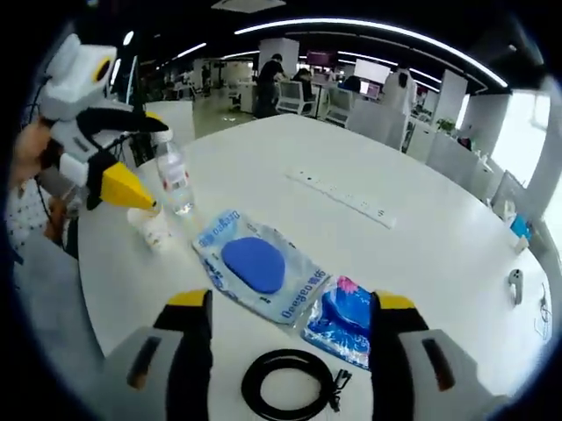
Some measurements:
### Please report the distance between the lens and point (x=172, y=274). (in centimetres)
about 24.3 cm

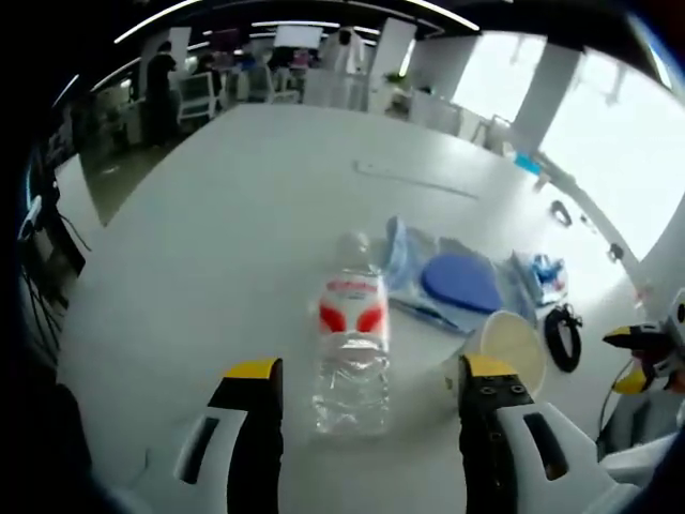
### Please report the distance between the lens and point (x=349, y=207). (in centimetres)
about 31.5 cm

